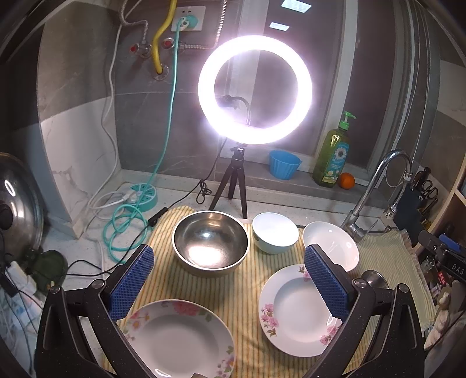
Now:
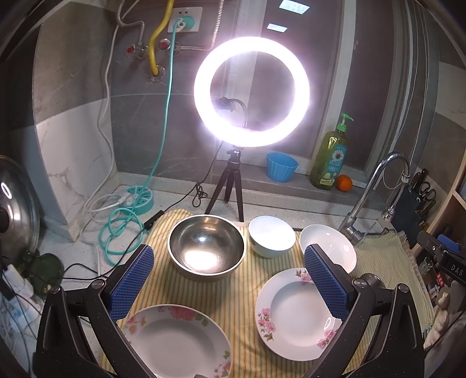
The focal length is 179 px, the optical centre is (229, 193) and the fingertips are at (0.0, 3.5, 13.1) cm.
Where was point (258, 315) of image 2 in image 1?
[261, 311]
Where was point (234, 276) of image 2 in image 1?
[238, 272]
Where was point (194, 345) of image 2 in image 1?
[197, 340]
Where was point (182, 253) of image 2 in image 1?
[186, 248]
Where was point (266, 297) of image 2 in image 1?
[269, 293]
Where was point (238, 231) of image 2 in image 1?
[241, 227]
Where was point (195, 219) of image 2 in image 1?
[199, 216]
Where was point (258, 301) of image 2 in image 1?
[261, 296]
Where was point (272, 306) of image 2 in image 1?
[275, 302]
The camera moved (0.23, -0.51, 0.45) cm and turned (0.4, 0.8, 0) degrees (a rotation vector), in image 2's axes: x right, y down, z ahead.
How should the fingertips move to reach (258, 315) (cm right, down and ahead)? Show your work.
Match in image 1: (261, 311)
Lens distortion: too large to triangulate
Depth by eye ~ 25.1 cm
Right of the camera ~ 4.8 cm
Down from the camera ~ 20.9 cm
Offset = (right, down, depth) - fingertips = (4.8, 20.9, 25.1) - (0.0, 3.5, 13.1) = (4.8, 17.4, 12.0) cm
Would the fingertips close on that exact spot? no
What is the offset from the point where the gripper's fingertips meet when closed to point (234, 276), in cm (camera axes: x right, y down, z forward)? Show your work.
Match in image 1: (238, 272)
Lens distortion: small
Without the rotation = (238, 272) rotated by (-0.4, -0.8, 0) degrees = (236, 273)
Parallax in y = 273 - 276 = -3 px, too small to triangulate
Depth by eye ~ 33.8 cm
Right of the camera ~ 1.0 cm
Down from the camera ~ 17.1 cm
Offset = (right, down, depth) - fingertips = (1.0, 17.1, 33.8) - (0.0, 3.5, 13.1) = (1.0, 13.6, 20.7) cm
Would the fingertips close on that exact spot? no
